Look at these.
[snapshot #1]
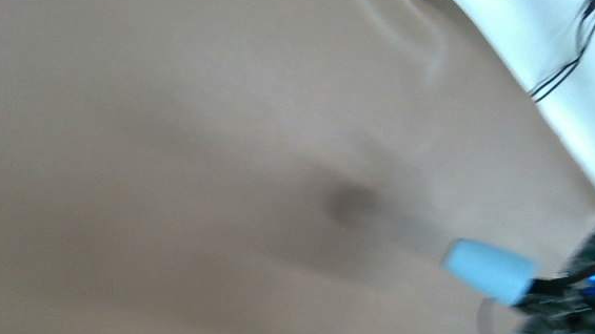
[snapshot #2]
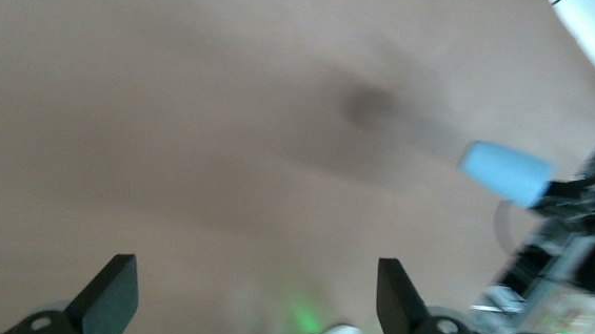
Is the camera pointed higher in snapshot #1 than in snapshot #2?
yes
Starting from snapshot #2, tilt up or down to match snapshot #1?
up
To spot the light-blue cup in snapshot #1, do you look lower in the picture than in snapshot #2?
yes
